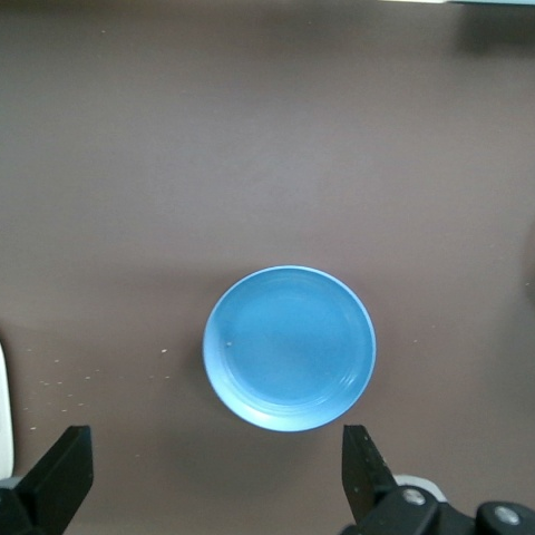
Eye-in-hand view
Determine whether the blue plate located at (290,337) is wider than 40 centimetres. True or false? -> False.
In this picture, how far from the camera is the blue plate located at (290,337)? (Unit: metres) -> 0.514
